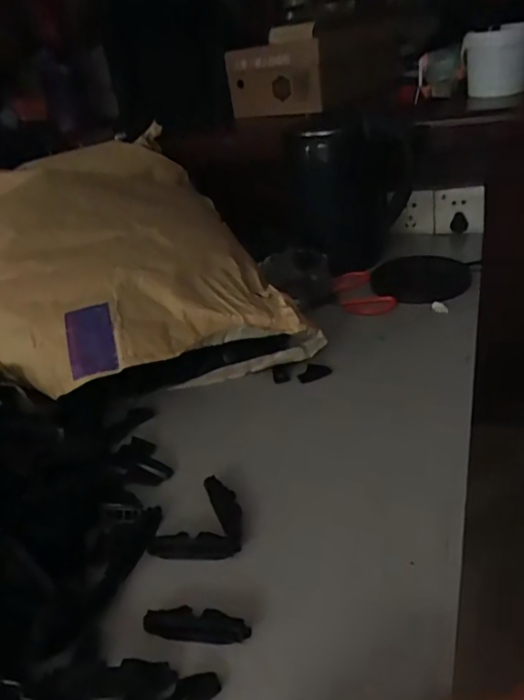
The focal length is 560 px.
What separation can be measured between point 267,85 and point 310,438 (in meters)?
0.84

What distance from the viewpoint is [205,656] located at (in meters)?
0.40

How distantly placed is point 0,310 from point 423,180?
0.74 meters

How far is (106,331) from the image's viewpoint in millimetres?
641

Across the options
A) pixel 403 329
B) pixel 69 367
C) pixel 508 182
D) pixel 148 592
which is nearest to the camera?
pixel 148 592

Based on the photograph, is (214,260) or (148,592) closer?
(148,592)

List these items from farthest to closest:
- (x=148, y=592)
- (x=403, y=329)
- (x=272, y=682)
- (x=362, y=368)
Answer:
(x=403, y=329)
(x=362, y=368)
(x=148, y=592)
(x=272, y=682)

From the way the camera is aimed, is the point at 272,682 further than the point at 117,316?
No

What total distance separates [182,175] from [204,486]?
2.296 feet

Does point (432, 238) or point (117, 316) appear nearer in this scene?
point (117, 316)

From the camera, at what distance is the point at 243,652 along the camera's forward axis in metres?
0.40

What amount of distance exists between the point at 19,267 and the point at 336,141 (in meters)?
0.51

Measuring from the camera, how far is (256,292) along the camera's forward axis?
74.6 cm

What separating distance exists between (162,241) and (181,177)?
0.34 m

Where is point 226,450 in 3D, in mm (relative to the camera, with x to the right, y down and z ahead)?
(-38, 109, 608)

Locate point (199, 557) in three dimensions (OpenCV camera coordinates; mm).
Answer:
(-53, 177, 474)

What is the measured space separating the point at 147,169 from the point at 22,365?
1.701 ft

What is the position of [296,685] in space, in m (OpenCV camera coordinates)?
(0.023, 0.226, 0.375)

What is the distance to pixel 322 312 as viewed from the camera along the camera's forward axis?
83.8 cm

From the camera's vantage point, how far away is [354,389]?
0.66 metres

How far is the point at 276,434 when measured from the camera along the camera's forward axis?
62.3cm

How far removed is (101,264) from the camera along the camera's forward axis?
2.305 feet

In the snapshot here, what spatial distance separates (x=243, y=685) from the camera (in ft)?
1.24
